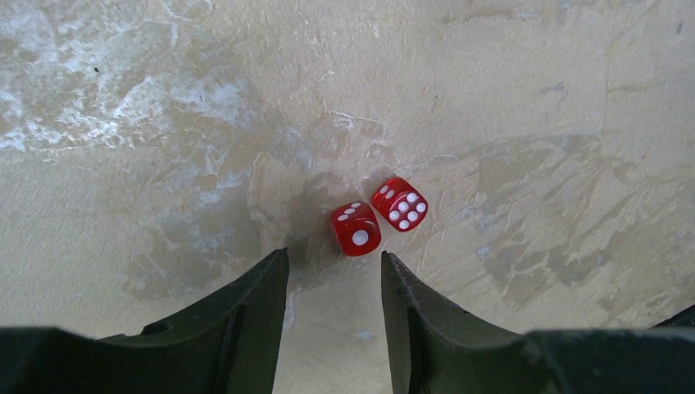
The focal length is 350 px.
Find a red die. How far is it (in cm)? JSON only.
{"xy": [353, 219], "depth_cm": 14.4}
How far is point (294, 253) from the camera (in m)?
0.159
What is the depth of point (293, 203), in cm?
15.1
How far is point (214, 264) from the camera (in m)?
0.151
